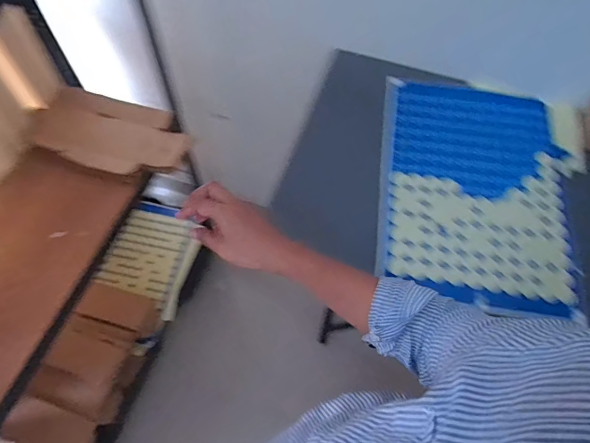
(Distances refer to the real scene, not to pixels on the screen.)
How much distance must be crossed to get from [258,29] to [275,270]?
2.941 ft

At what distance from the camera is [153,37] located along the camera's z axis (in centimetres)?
92.9

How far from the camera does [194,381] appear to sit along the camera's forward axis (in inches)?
55.21

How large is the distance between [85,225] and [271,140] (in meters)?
0.597

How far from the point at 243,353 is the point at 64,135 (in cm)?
86.9

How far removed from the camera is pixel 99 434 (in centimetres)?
124.3

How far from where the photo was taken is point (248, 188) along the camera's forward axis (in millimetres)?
1419

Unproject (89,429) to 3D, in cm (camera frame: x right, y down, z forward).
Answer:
(-55.0, 55.7, 111.7)

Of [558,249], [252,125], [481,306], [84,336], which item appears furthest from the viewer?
[252,125]

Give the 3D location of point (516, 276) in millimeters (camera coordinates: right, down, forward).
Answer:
(362, 90, 680)

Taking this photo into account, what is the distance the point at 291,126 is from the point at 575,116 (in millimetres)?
742

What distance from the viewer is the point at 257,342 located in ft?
4.810

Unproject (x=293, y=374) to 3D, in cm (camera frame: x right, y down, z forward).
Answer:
(-0.3, 53.6, 145.8)

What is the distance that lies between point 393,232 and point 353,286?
9.87 inches

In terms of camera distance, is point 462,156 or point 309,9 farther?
point 309,9

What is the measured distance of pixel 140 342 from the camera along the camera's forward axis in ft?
4.290

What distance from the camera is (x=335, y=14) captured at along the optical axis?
1058 mm

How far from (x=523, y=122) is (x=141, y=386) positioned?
129.0 cm

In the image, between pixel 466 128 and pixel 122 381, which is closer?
pixel 466 128

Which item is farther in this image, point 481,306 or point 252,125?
point 252,125

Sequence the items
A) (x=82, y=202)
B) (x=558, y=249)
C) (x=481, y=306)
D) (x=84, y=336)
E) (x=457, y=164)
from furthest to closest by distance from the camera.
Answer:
(x=84, y=336) > (x=82, y=202) > (x=457, y=164) > (x=558, y=249) > (x=481, y=306)

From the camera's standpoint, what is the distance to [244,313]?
1466mm

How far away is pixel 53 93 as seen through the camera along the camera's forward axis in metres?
1.077
